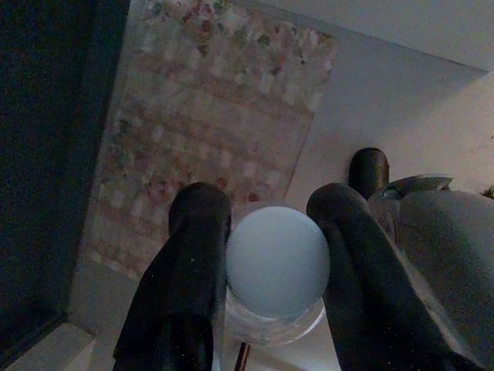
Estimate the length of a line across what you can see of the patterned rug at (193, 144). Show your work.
True size: about 40.5 cm
Edges: (113, 118), (291, 176)
Size in the image = sqrt((291 - 113)^2 + (176 - 118)^2) = 187 px
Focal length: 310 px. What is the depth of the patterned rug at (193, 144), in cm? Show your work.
Depth = focal length * true size / size in the image = 310 * 40.5 / 187 = 67.1 cm
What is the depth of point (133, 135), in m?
0.67
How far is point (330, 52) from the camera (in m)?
0.58
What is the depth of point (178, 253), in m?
0.07
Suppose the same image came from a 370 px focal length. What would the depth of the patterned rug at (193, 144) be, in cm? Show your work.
Depth = focal length * true size / size in the image = 370 * 40.5 / 187 = 80.1 cm
